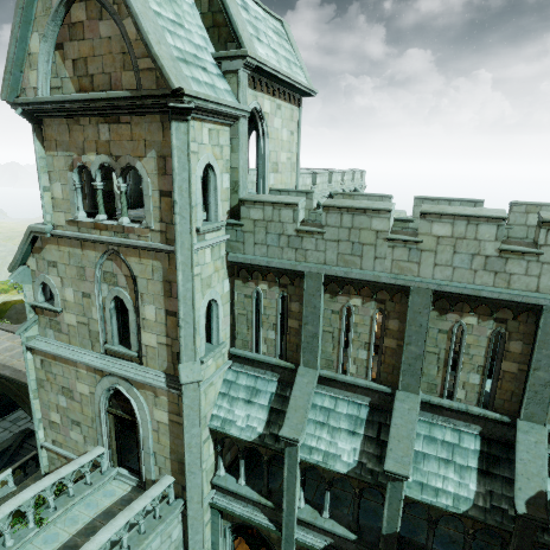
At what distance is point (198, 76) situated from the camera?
10.4 m

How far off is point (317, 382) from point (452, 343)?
4.58 metres

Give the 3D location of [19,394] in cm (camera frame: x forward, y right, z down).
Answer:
(2056, -1363, 631)

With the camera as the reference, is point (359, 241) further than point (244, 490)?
No

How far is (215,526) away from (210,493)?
5.32 ft

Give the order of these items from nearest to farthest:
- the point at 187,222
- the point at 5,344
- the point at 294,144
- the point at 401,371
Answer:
the point at 187,222
the point at 401,371
the point at 294,144
the point at 5,344

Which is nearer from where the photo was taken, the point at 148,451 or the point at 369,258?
the point at 369,258

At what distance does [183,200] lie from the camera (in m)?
10.5

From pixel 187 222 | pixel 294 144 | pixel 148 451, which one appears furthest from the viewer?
pixel 294 144

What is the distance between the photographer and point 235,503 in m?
14.3

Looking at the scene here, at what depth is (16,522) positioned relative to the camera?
1206cm

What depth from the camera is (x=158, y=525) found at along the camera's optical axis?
40.3 ft

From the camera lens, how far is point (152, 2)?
979 cm

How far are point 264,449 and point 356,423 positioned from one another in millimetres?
3361

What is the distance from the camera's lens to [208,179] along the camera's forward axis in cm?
1196

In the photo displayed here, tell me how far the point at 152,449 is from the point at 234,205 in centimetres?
891

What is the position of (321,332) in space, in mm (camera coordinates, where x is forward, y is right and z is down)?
(12641, 1547, 1877)

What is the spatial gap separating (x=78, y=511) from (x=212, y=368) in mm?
6282

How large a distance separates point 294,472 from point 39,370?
10.5 meters

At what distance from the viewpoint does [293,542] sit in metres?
13.3

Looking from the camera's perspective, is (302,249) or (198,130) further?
(302,249)

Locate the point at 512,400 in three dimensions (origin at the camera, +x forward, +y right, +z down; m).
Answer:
(10.75, 6.65, 3.47)

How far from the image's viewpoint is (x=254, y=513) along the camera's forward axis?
14.0 meters
